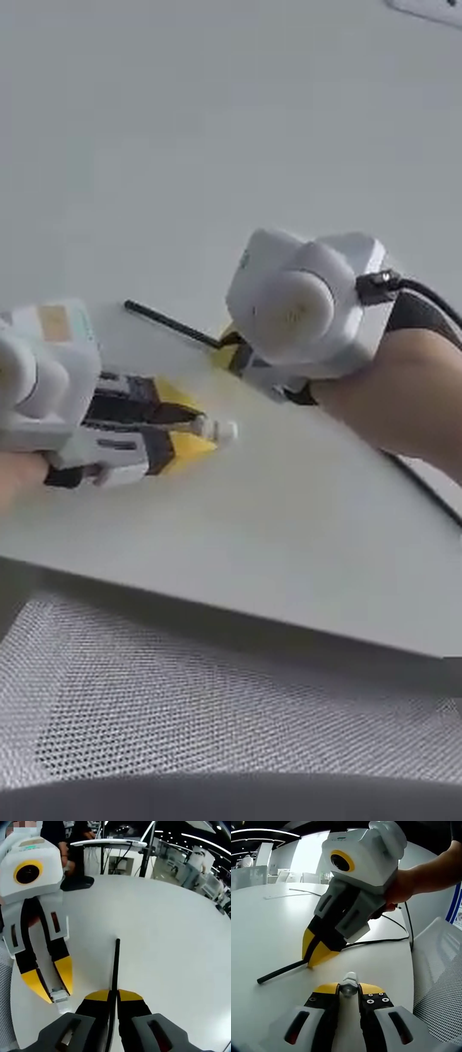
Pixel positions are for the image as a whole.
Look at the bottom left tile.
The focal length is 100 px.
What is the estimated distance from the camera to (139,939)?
6.75 inches

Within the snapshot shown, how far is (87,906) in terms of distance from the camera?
211 millimetres

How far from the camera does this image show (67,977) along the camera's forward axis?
100 mm

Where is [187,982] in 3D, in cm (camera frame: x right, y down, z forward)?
(12.6, 7.7, 13.1)

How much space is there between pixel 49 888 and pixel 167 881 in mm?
3179

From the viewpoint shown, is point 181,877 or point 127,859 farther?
point 181,877

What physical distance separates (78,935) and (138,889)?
0.228 m

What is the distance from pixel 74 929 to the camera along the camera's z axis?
0.559 feet

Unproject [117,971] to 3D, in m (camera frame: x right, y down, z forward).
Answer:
(0.003, 0.045, 0.129)

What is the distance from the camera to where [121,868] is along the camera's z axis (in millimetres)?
2014

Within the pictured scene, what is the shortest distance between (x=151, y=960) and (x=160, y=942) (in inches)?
1.76

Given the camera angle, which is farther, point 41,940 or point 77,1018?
point 41,940

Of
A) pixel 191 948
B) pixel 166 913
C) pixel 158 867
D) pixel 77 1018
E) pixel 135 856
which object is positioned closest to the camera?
pixel 77 1018

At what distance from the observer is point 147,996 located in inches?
4.61

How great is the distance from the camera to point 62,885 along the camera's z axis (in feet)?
0.767

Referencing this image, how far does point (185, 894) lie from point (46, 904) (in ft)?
1.619

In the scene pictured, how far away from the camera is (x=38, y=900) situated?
0.291ft

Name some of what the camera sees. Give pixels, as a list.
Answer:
- black cable (116,960)
